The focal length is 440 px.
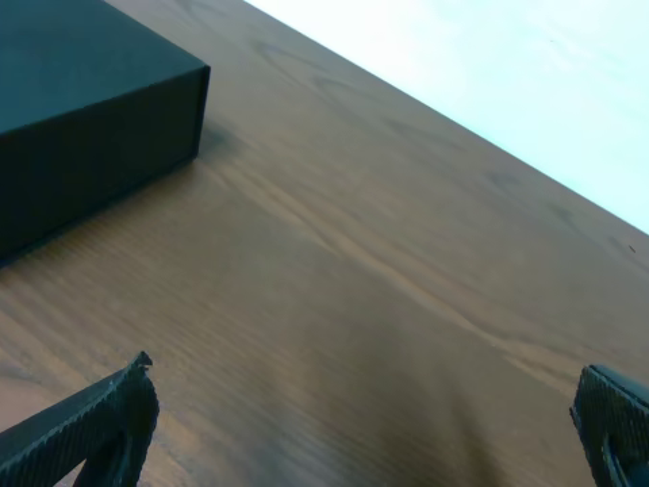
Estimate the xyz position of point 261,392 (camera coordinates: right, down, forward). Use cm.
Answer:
(-3.4, 8.3, 24.7)

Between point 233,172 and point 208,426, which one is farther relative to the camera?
point 233,172

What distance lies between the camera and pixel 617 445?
0.249ft

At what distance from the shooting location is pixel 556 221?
1.602 ft

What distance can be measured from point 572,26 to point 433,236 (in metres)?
0.32

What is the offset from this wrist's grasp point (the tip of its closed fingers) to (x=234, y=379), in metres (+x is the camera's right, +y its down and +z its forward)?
(-0.057, 0.041, 0.152)

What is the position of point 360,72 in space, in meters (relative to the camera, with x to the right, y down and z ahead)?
(0.050, -0.233, 0.593)

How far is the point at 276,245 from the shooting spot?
0.33m

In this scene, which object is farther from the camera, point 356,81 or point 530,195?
point 356,81

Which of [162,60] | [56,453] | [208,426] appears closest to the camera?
[56,453]

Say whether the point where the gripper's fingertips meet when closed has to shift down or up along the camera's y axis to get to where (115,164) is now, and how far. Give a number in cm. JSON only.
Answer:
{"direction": "up", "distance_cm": 8.3}

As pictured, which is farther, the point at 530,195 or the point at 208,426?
the point at 530,195

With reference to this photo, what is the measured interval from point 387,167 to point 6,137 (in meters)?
0.32

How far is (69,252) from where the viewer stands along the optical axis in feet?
0.89

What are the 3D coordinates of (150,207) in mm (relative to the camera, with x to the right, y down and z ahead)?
(-119, -25, 313)

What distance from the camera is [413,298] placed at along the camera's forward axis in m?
0.33

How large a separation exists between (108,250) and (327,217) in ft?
0.53

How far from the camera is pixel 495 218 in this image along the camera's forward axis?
450mm

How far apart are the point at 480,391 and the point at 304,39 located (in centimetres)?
51.3

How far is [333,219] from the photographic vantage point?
365mm

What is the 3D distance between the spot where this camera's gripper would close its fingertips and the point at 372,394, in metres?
0.18

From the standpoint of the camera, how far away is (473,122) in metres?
0.58

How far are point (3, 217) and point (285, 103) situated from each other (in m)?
0.30

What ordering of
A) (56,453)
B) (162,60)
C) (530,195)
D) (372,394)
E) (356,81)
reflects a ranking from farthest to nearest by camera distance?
(356,81) > (530,195) > (162,60) > (372,394) > (56,453)

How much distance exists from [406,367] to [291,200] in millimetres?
162

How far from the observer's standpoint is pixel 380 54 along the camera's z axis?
59.4 cm

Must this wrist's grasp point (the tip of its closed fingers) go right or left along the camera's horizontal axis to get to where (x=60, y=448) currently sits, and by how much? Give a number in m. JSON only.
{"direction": "left", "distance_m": 0.049}
